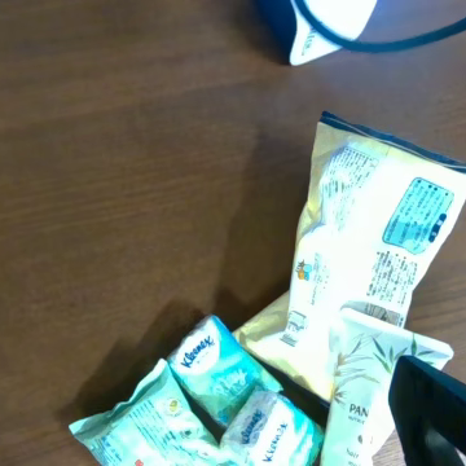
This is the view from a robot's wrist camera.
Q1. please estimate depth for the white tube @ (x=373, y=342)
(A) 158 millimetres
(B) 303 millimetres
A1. (B) 303 millimetres

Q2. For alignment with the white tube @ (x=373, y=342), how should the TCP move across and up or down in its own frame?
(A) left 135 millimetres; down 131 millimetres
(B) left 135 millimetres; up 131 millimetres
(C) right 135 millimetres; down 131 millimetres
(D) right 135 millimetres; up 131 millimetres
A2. (C) right 135 millimetres; down 131 millimetres

